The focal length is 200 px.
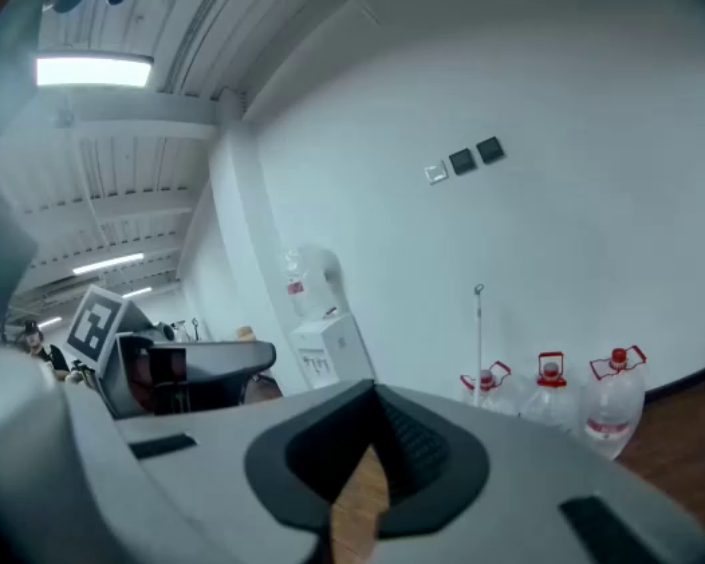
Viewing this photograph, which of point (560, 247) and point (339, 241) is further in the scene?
point (339, 241)

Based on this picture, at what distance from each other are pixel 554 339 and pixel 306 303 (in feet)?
4.03

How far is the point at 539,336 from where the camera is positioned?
2.087 feet

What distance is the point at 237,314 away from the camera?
2.76m

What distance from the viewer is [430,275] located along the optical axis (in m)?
0.88

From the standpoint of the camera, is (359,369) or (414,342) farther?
(359,369)

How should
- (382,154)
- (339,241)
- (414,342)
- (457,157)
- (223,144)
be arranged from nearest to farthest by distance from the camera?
1. (457,157)
2. (382,154)
3. (414,342)
4. (339,241)
5. (223,144)

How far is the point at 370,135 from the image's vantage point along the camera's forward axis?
0.88 meters

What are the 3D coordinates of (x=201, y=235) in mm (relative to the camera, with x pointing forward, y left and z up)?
(3001, 2564, 769)

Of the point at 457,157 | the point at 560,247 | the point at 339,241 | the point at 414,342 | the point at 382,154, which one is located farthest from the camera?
the point at 339,241

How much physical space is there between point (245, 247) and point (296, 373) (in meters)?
0.99

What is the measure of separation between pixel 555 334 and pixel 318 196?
4.669 feet

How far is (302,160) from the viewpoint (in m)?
1.19

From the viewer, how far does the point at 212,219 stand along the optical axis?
8.398 ft

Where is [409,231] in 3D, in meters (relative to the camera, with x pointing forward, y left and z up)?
(0.895, -0.263, 0.238)

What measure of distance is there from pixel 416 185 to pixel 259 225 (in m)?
1.12

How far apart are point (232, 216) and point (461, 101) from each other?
5.343ft

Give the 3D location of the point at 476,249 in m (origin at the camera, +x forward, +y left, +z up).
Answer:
(0.733, -0.508, 0.132)

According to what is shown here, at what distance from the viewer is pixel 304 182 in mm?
1222

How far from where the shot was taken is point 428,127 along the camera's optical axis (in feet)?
2.33

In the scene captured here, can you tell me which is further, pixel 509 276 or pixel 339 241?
pixel 339 241

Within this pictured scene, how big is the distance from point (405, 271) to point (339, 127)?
2.888 ft

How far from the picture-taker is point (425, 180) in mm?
785
